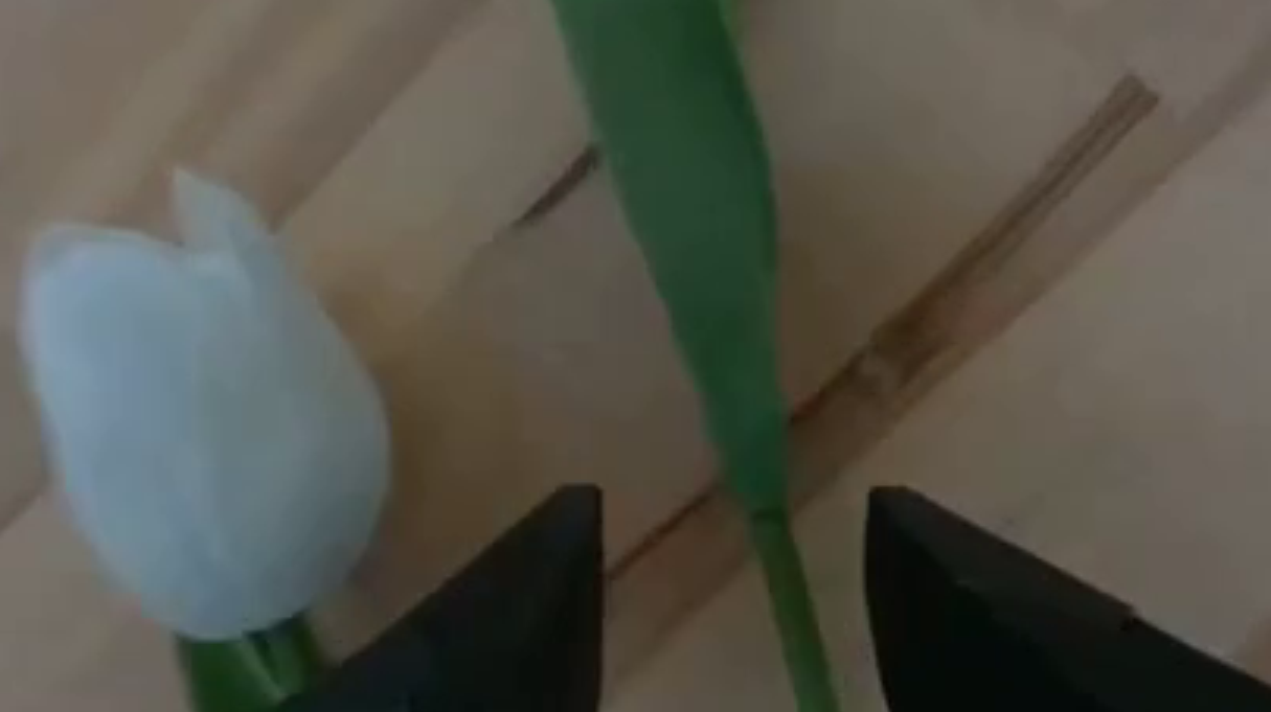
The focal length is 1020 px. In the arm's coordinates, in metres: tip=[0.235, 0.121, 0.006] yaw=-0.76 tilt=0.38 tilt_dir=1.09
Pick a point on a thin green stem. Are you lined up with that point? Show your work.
Thin green stem: at (808, 701)
Going straight down, the gripper lands at: (745, 529)
Offset right in the image ≈ 0.007 m
Offset up in the image ≈ -0.020 m
Image right, in the arm's axes = (cos(yaw), sin(yaw)) = (cos(-0.76), sin(-0.76)) = (0.725, -0.689)
Image up, in the arm's axes = (-sin(yaw), cos(yaw)) = (0.689, 0.725)
Move = offset right × image right + offset up × image up = 0.007 × (0.725, -0.689) + (-0.020) × (0.689, 0.725) = (-0.009, -0.019) m
New position = tip + move = (0.235, 0.121) + (-0.009, -0.019) = (0.226, 0.102) m
Distance to move = √((-0.009)² + (-0.019)²) = 0.021 m
Lined up (within 0.02 m)? 0.021 ≥ 0.02, so no
